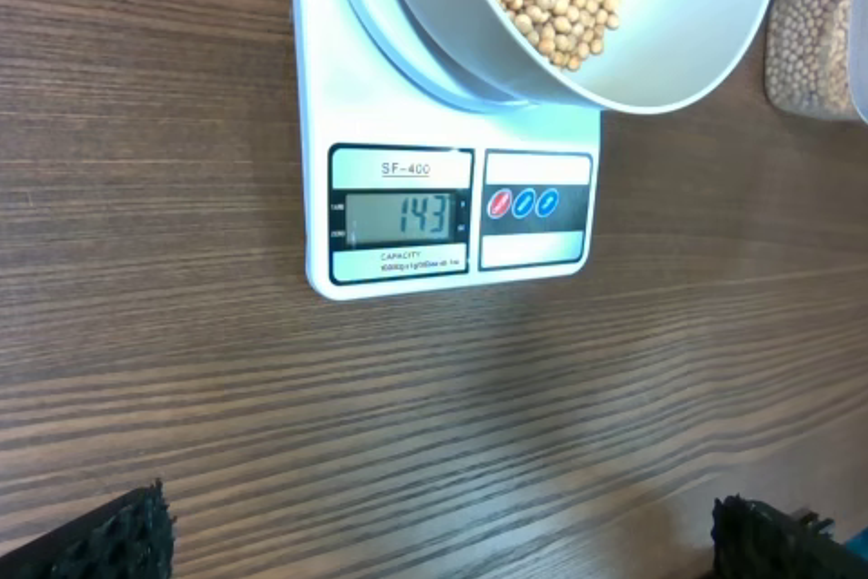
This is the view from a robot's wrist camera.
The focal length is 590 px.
How far ahead of the fingertips is the display, measured along the gripper's pointing direction? Answer in a sentence.
Answer: Looking down the gripper's axis, the fingertips are behind the display by 16.4 cm.
How far from the tips of my gripper is the scale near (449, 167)? Answer in a sentence.
Answer: The scale lies roughly 18.4 cm from the fingertips.
does the gripper need to shift left to line up with the bowl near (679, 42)
Answer: No
How far past the fingertips, in the pointing direction, is the bowl? Answer in a sentence.
Answer: Moving straight along its axis, the tool tip reaches the level of the bowl after 19.0 cm.
In the camera's picture, would you move the gripper up or down to point at the bowl? Answer in a sentence.
Answer: To be aimed dead at the bowl, I should move in my camera view up.
